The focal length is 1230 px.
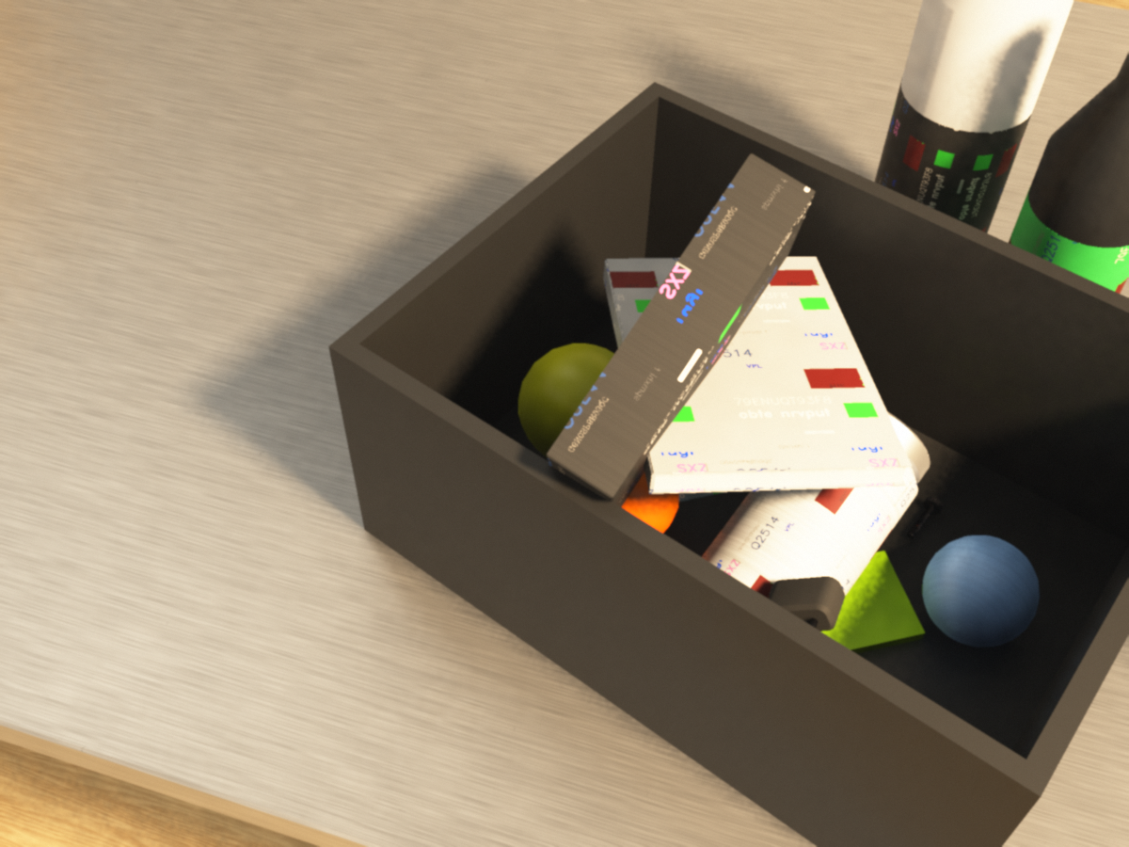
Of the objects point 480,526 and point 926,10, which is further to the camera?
point 926,10

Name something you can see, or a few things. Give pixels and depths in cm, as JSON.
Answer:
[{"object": "plug", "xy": [810, 599], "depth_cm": 62.9}, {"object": "book", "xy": [770, 394], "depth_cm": 65.7}]

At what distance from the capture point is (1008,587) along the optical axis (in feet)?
2.249

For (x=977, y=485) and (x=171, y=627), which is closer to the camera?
(x=171, y=627)

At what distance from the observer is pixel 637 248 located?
88.2cm

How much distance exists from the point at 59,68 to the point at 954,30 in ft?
2.511

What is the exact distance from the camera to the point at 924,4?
0.777 m

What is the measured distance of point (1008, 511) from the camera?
2.600ft

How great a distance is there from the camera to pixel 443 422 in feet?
2.035

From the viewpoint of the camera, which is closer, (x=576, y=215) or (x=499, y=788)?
(x=499, y=788)

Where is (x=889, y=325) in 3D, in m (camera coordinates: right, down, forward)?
(0.209, -0.063, 0.790)

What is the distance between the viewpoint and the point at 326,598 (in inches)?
29.45

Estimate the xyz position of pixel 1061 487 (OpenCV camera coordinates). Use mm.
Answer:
(317, 40, 784)

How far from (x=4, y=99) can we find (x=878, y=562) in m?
0.823

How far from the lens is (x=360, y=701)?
0.705 metres

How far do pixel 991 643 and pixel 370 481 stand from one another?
0.370 metres

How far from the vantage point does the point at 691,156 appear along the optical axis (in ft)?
2.648
